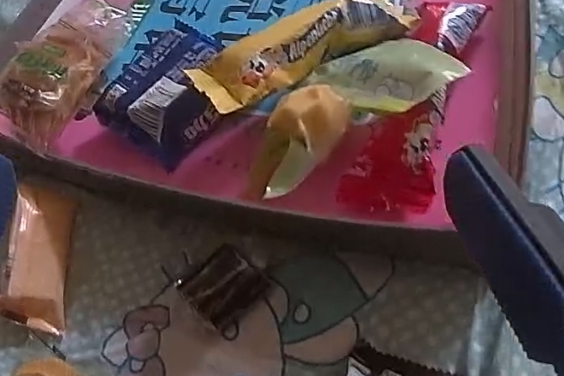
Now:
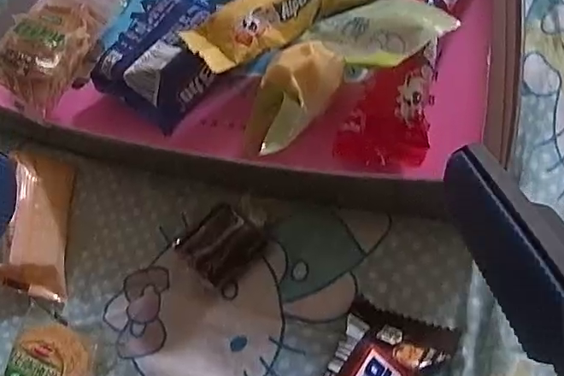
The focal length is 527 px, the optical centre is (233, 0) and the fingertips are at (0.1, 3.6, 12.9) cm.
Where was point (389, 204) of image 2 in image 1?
[392, 249]
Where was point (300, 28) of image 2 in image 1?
[307, 69]
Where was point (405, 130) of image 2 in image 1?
[411, 176]
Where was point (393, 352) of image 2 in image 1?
out of view
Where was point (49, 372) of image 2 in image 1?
out of view
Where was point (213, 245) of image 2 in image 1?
[216, 287]
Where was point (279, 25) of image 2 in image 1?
[287, 66]
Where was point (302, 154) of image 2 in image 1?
[307, 198]
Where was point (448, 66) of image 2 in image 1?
[455, 108]
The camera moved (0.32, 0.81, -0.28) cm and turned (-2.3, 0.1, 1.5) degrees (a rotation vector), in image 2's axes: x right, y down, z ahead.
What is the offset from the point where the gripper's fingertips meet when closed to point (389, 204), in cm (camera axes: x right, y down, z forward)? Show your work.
Match in image 1: (392, 249)
Lens distortion: too large to triangulate
Depth: about 17.6 cm
Right of the camera: about 5.7 cm
Down from the camera: about 7.5 cm
From the fingertips = (right, down, depth) - fingertips = (5.7, 7.5, 17.6) - (0.1, 3.6, 12.9) = (5.6, 3.9, 4.7) cm
Is that point where the fingertips would close? no
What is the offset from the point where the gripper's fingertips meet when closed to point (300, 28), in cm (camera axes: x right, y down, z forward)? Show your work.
Match in image 1: (307, 69)
Lens distortion: small
Without the rotation = (307, 69) rotated by (2.3, -0.1, -1.5) degrees = (307, 46)
Parallax in y = 46 - 28 = 18 px
Pixels from centre = 46 - 0 = 46 px
Depth = (focal length * move down - pixels from centre * move ahead) / parallax = (527 * 0.81 - 46 * (-0.28)) / 18 = (426.87 - (-12.88)) / 18 = 439.75 / 18 = 24.4 cm
Right of the camera = (x - centre x) * depth / focal length = (300 - 233) * 24.4 / 527 = 3.1 cm
Down from the camera = (y - centre y) * depth / focal length = (28 - 0) * 24.4 / 527 = 1.3 cm
From the fingertips = (right, down, depth) - fingertips = (3.1, 1.3, 24.4) - (0.1, 3.6, 12.9) = (3.0, -2.3, 11.5) cm
Is that point where the fingertips would close? no
